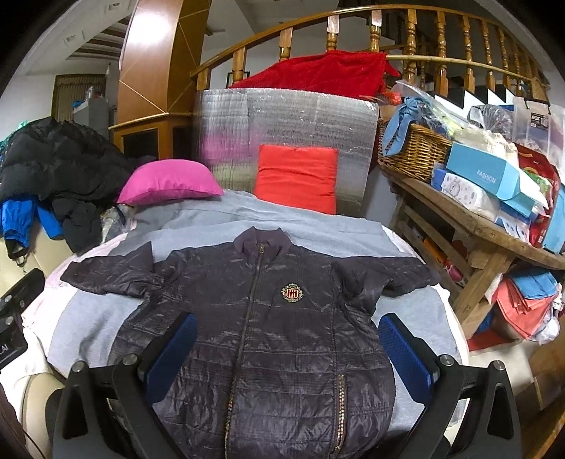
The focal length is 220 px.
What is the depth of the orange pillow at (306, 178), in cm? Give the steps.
True size ≈ 38.7 cm
Opposite edges: (257, 172), (336, 182)
Apparent size = √((336 − 257)² + (182 − 172)²) = 80 px
Distance from the camera = focal length × true size ÷ apparent size = 220 × 38.7 ÷ 80 = 106.4 cm
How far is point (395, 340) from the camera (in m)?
0.090
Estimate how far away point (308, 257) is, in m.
0.567
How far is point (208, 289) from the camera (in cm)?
45.2
